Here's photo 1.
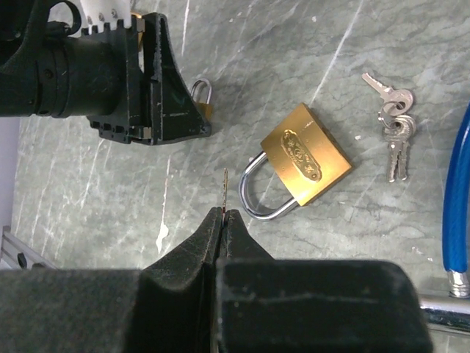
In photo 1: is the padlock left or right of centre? right
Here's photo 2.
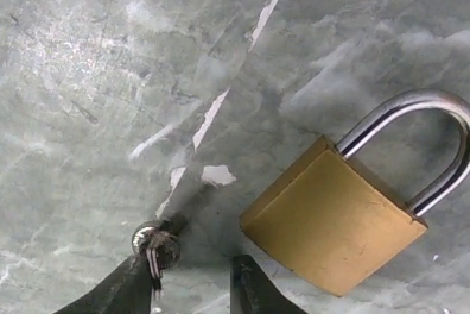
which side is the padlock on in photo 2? right
